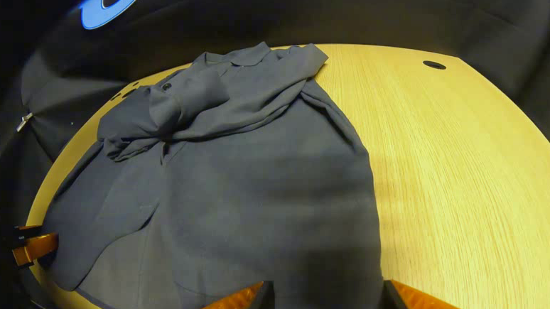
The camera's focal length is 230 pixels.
1. What distance separates the spot at column 225, row 44 from the camera?
a: 27.4 cm
b: 130.6 cm
c: 59.9 cm
d: 12.6 cm
c
2. does the spot at column 402, row 244 sit closer to the lens than the spot at column 401, row 285 does
a: No
b: Yes
a
3. Could you estimate how far the spot at column 148, row 285 is from the camera?
a: 14.7 cm
b: 44.4 cm
c: 25.5 cm
a
4. Estimate how far from the lens the spot at column 387, row 304 is.
a: 9.2 cm
b: 4.7 cm
c: 17.9 cm
a
5. In this picture, how far from the camera is the spot at column 399, row 235?
a: 8.5 cm
b: 13.7 cm
c: 22.1 cm
b
